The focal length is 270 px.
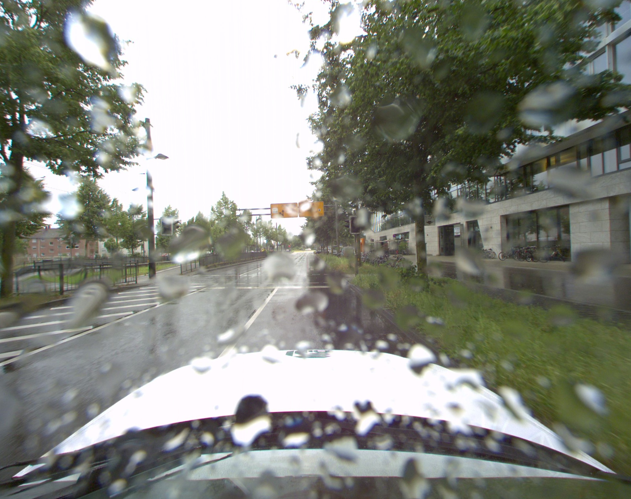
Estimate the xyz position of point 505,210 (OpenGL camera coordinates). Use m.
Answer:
(15.46, 3.13, -22.62)

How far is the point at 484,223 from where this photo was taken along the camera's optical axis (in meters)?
25.3

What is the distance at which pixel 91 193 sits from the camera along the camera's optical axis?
36.3 meters

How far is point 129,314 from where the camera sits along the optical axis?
630 cm

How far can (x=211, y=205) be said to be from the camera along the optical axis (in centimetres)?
2686

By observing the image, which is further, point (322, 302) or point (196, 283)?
point (322, 302)

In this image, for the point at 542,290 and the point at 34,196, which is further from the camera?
the point at 34,196

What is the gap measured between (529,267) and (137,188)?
22086 mm

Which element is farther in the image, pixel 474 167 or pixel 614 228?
pixel 614 228

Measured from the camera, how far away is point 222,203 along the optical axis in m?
27.4

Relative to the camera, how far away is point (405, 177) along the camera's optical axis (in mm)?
7879

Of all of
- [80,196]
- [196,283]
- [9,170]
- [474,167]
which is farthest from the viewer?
[80,196]

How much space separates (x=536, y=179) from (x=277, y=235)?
54937 millimetres

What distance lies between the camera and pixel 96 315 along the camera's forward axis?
6.50 metres

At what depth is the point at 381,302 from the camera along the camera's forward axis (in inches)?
266

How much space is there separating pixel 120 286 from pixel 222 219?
59.4 feet

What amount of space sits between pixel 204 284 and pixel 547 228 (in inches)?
914

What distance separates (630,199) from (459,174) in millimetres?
13354

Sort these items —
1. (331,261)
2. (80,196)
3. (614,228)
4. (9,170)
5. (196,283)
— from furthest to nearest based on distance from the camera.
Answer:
(80,196)
(331,261)
(614,228)
(196,283)
(9,170)

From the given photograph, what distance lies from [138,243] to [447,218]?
50325mm

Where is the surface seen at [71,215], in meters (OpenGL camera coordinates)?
(-31.85, 4.37, -33.30)

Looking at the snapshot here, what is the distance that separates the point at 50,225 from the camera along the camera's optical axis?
27.9 meters

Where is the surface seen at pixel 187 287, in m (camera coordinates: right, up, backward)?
(-5.42, -1.56, -11.01)
